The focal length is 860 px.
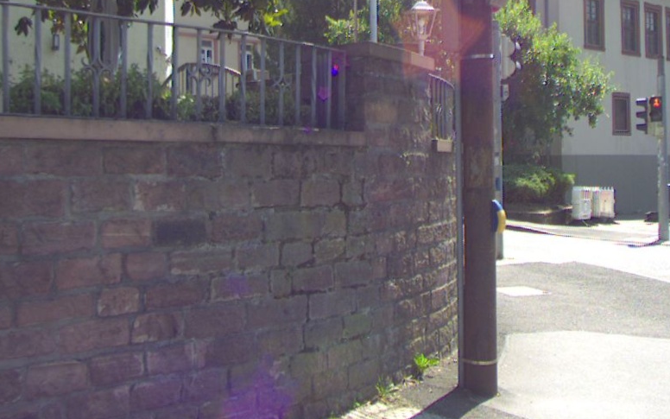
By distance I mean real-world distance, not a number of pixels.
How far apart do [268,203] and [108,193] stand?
899 mm

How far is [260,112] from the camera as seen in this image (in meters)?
4.44

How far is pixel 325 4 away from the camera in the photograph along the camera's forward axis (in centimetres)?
3119

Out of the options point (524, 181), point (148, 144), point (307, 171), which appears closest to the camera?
point (148, 144)

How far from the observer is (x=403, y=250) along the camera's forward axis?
528 cm

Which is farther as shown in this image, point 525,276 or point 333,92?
point 525,276

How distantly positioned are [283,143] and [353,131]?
0.56 meters

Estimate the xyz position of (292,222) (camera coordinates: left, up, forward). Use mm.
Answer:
(222, -61, 4385)

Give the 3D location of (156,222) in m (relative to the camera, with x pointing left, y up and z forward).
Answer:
(0.80, -0.05, 3.81)

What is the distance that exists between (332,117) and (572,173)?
24079 mm

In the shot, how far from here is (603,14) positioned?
1391 inches

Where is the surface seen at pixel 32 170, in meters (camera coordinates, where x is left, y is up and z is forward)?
(1.23, 0.15, 3.42)

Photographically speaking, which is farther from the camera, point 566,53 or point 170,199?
point 566,53

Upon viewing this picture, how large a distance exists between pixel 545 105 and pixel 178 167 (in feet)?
80.4

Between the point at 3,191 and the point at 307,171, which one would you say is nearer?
the point at 3,191

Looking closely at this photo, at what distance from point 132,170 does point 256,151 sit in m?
0.69

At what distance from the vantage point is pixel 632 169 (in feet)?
120

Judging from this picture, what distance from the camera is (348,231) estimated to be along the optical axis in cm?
478

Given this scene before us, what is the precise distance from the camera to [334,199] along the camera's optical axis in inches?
183

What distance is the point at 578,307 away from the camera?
8363 millimetres

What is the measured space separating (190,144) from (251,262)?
66 cm

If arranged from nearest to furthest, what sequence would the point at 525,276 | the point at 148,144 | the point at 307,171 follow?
the point at 148,144, the point at 307,171, the point at 525,276

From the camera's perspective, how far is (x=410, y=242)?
539 centimetres
